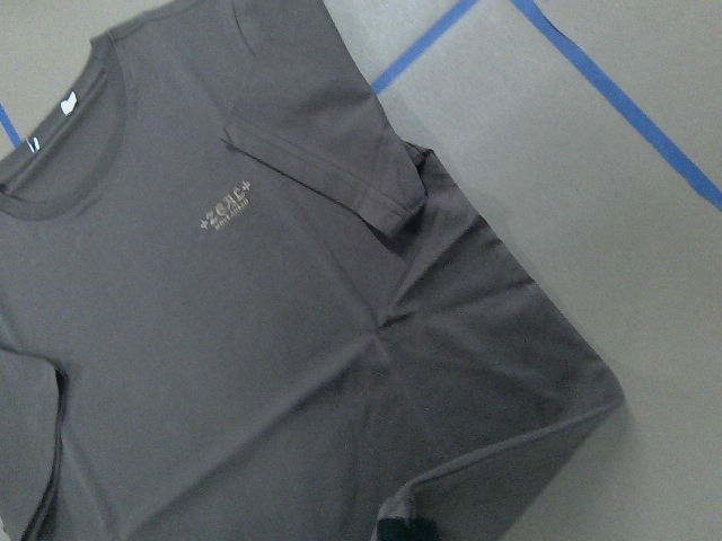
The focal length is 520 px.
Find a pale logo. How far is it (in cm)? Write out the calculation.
Pixel: (234, 202)
Endpoints: (205, 229), (250, 188)
Apparent size = √((250 − 205)² + (229 − 188)²) = 61 px
Real size ≈ 5.0 cm
Distance from the camera = focal length × real size ÷ apparent size = 520 × 5.0 ÷ 61 = 42.6 cm
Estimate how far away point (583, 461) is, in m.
0.317
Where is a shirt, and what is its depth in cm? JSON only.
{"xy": [272, 335], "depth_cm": 39.0}
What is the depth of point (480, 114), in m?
0.352
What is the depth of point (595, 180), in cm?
32.5
